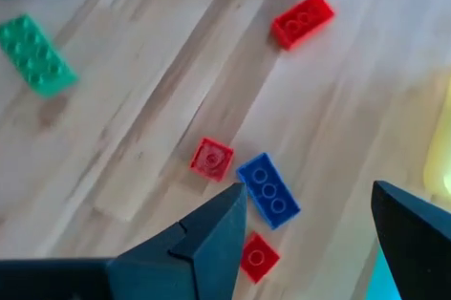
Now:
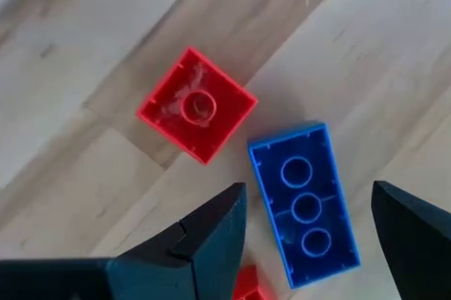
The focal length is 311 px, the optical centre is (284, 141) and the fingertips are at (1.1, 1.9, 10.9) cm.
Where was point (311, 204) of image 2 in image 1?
[270, 188]
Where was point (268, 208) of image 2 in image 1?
[252, 195]
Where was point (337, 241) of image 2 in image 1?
[287, 203]
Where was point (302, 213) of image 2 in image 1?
[267, 193]
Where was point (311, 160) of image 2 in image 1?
[265, 169]
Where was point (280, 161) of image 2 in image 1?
[251, 172]
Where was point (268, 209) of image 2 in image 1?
[252, 196]
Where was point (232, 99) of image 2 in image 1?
[224, 153]
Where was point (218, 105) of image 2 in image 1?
[219, 157]
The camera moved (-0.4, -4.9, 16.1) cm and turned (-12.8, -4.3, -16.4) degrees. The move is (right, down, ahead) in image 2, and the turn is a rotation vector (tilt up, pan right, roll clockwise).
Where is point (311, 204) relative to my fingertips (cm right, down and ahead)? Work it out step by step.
Same point in image 1: (270, 188)
Lens distortion: small
Without the rotation = (270, 188) rotated by (12.8, 4.3, 16.4) degrees = (290, 117)
Shift in y = 117 - 204 = -87 px
Pixels from centre = 117 - 141 = -24 px
Depth = (focal length · move down - pixels from centre · move ahead) / shift = (311 · (-4.9) - (-24) · 16.1) / (-87) = (-1523.9 - (-386.4)) / (-87) = -1137.5 / (-87) = 13.1 cm
Right of the camera = (x - centre x) · depth / focal length = (311 - 284) · 13.1 / 311 = 1.1 cm
Down from the camera = (y - centre y) · depth / focal length = (204 - 141) · 13.1 / 311 = 2.7 cm
Offset = (right, down, depth) - fingertips = (1.1, 2.7, 13.1) - (1.1, 1.9, 10.9) = (0.0, 0.8, 2.2) cm
If I closed now, would that point be between the fingertips? no
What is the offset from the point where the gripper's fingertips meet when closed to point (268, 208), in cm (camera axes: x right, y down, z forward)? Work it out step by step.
Same point in image 1: (252, 195)
Lens distortion: small
Without the rotation = (252, 195) rotated by (12.8, 4.3, 16.4) degrees = (272, 118)
Shift in y = 118 - 208 = -90 px
Pixels from centre = 118 - 141 = -23 px
Depth = (focal length · move down - pixels from centre · move ahead) / shift = (311 · (-4.9) - (-23) · 16.1) / (-90) = (-1523.9 - (-370.3)) / (-90) = -1153.6 / (-90) = 12.8 cm
Right of the camera = (x - centre x) · depth / focal length = (268 - 284) · 12.8 / 311 = -0.7 cm
Down from the camera = (y - centre y) · depth / focal length = (208 - 141) · 12.8 / 311 = 2.8 cm
Offset = (right, down, depth) - fingertips = (-0.7, 2.8, 12.8) - (1.1, 1.9, 10.9) = (-1.8, 0.9, 1.9) cm
If I closed now, would that point be between the fingertips? maybe
